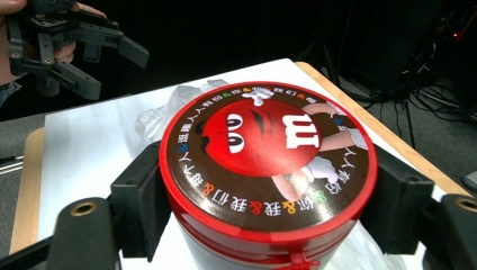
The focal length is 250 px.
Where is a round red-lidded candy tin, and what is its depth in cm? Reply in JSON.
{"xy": [264, 169], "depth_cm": 6.9}
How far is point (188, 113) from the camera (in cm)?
8.7
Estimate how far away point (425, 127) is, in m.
1.397
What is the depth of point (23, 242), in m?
0.289
